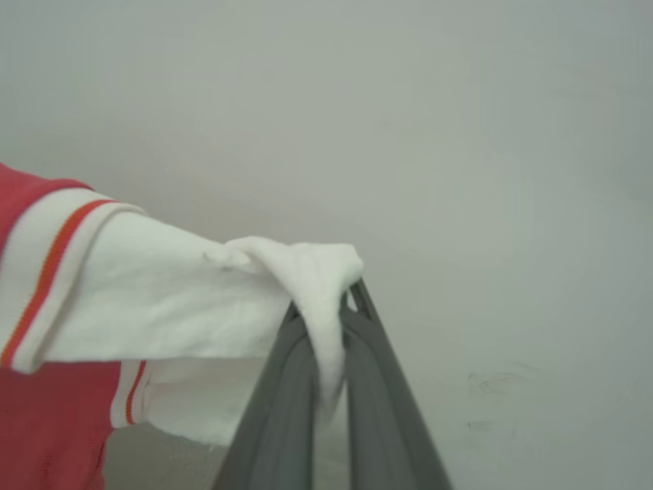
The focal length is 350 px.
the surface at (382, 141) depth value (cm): 44.5
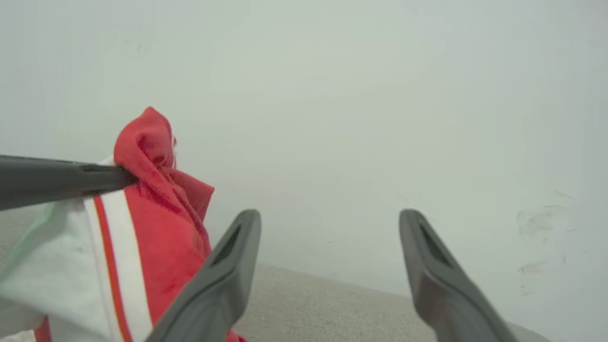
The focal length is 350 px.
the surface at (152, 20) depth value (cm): 61.7
